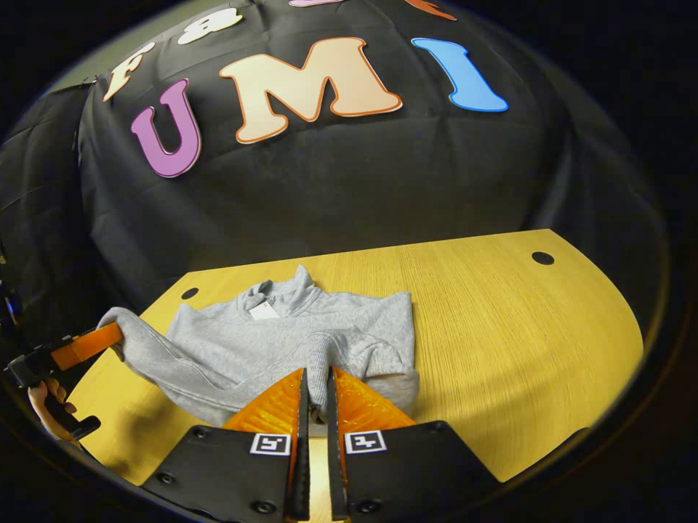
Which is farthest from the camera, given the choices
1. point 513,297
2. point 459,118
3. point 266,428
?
point 459,118

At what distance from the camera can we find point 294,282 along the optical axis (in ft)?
1.449

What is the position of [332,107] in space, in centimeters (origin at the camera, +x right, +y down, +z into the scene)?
(-2.0, -37.4, 39.7)

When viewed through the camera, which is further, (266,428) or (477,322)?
(477,322)

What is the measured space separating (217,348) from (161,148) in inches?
24.31

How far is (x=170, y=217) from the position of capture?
540mm

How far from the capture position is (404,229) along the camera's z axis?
55.0 centimetres

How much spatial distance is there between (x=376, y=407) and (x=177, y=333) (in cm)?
40.8

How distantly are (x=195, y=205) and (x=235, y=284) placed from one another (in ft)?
0.908

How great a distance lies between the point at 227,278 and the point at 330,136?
1.598 feet

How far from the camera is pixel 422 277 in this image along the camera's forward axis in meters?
0.438

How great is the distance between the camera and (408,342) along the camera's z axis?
0.910 ft

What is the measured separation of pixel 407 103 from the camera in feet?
1.269

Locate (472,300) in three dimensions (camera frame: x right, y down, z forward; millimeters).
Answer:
(210, 71, 350)

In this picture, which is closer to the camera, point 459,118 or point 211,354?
point 211,354

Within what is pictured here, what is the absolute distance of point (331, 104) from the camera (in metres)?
0.393

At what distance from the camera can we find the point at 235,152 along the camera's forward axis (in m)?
0.447

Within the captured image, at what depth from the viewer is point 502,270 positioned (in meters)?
0.407

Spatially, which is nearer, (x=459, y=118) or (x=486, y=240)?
(x=459, y=118)

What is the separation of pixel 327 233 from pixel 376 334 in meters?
0.335

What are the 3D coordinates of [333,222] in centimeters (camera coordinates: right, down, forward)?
(-3.6, -10.5, 55.0)

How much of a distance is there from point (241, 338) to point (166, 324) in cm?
27.2

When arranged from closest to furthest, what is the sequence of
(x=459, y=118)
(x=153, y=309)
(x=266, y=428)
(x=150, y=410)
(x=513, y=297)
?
(x=266, y=428) < (x=150, y=410) < (x=513, y=297) < (x=459, y=118) < (x=153, y=309)
